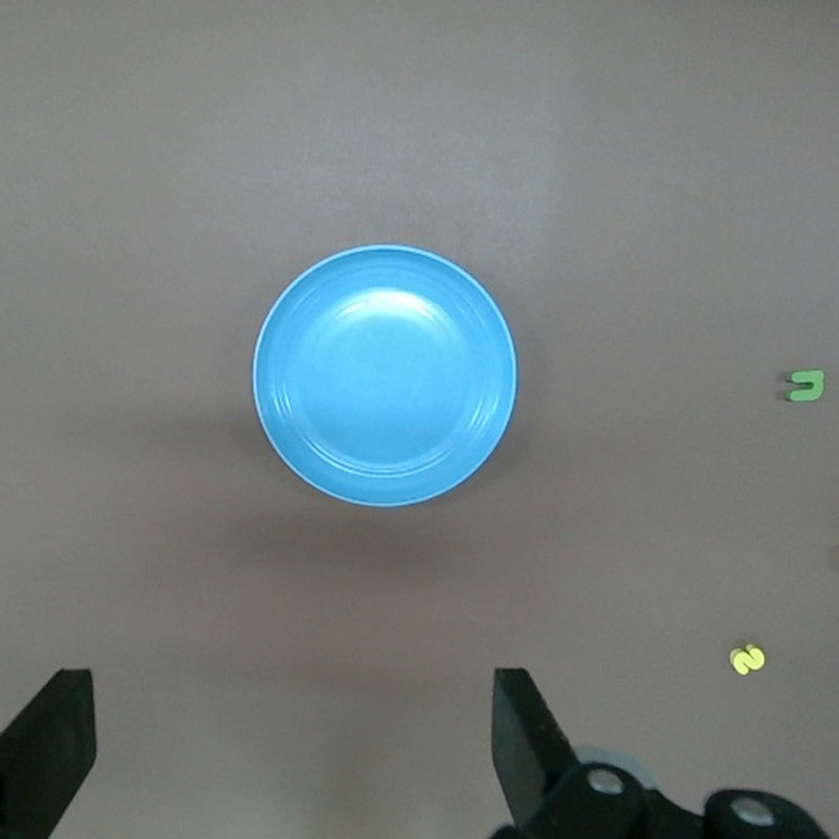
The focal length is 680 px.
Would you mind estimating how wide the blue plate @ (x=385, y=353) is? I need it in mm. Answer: 196 millimetres
